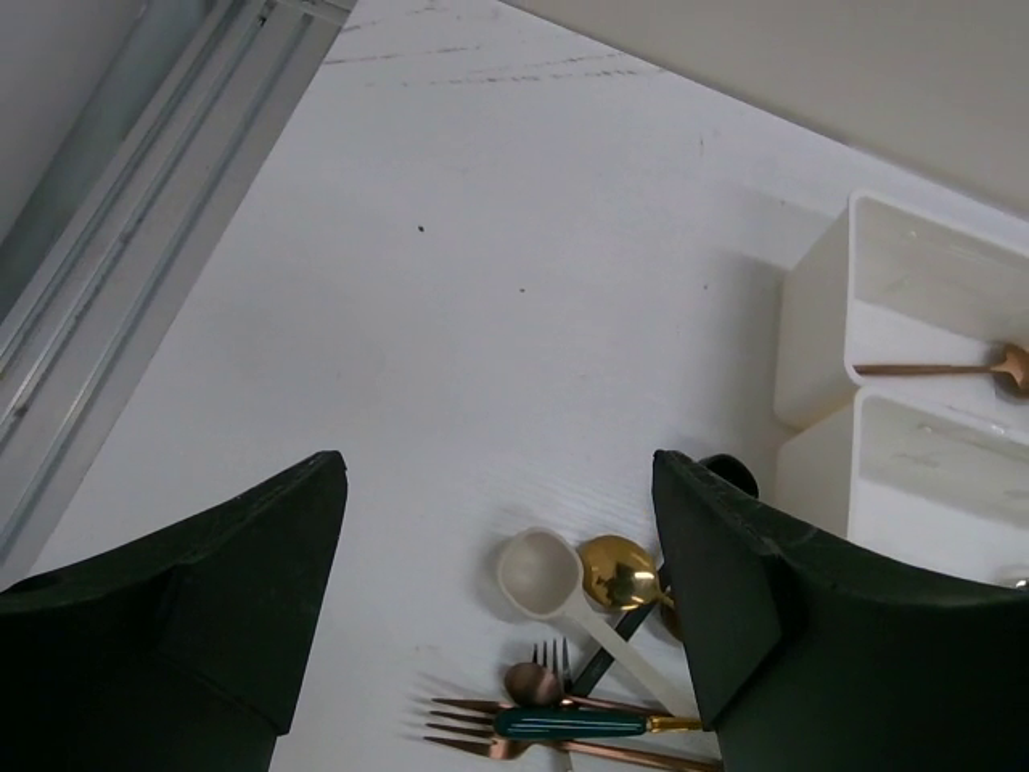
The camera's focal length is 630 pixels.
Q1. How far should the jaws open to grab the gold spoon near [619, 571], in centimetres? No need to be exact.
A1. Approximately 4 cm

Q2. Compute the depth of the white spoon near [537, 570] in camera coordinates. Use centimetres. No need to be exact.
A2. Approximately 36 cm

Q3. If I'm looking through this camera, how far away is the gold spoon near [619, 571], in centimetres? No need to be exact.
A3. Approximately 36 cm

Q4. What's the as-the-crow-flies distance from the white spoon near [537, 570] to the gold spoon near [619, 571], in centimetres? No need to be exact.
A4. Approximately 5 cm

